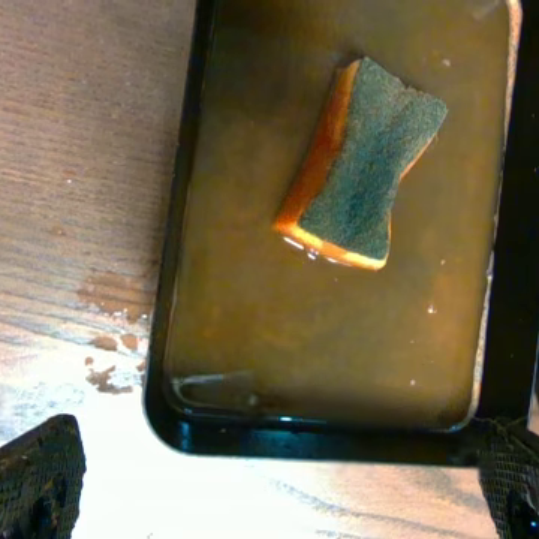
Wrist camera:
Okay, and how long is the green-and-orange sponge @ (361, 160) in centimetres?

9.2

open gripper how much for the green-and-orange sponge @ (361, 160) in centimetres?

4.7

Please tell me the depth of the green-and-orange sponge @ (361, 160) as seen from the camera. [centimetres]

22.8

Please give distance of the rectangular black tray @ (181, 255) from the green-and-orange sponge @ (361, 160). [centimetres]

9.7

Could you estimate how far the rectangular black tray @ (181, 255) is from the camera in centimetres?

23.8

